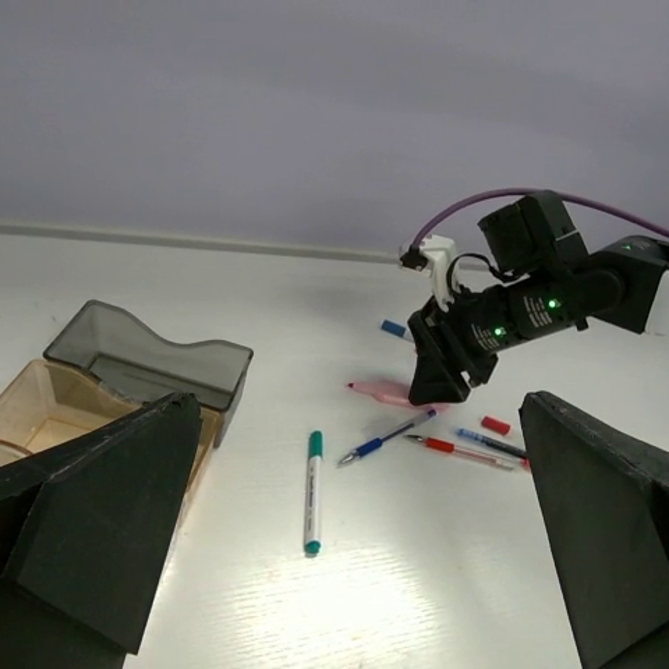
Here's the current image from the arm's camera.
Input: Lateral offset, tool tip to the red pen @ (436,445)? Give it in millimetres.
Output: With respect to the gripper tips, the lateral displacement of the red pen @ (436,445) is 66 mm right.
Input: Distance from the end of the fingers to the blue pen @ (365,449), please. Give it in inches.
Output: Right now, the blue pen @ (365,449) is 15.8 in from the gripper tips.
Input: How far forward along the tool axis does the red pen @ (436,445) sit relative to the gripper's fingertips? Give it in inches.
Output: Along the tool axis, the red pen @ (436,445) sits beyond the tool tip by 7.7 in.
